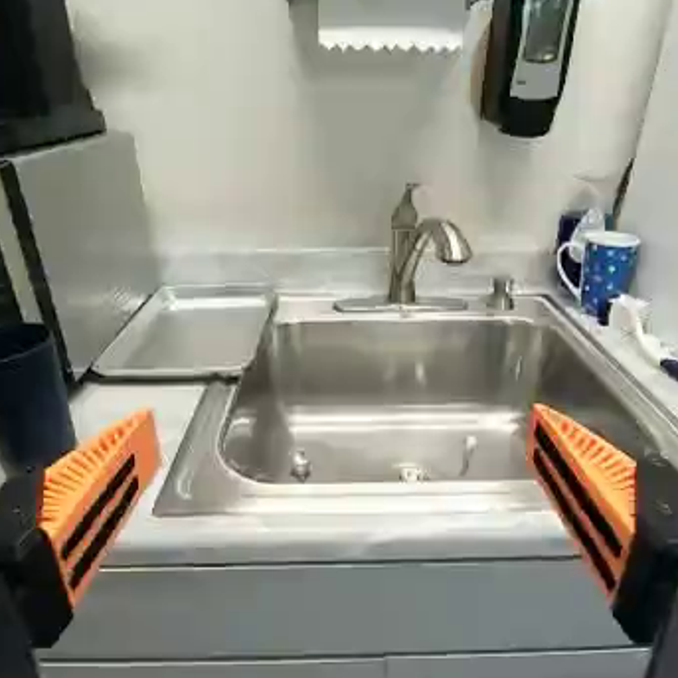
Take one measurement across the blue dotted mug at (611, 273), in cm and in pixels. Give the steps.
Physical size ≈ 11.2 cm
Endpoints: (583, 245), (628, 290)
Size in pixels = √((628 - 583)² + (290 - 245)²) = 64 px
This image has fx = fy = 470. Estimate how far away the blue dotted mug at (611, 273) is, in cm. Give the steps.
Depth = focal length · physical size / size in pixels = 470 · 11.2 / 64 = 82.2 cm
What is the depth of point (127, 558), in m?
0.466
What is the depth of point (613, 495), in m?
0.128
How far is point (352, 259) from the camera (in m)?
0.968
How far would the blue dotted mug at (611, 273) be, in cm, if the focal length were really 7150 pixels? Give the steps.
Depth = focal length · physical size / size in pixels = 7150 · 11.2 / 64 = 1251.2 cm
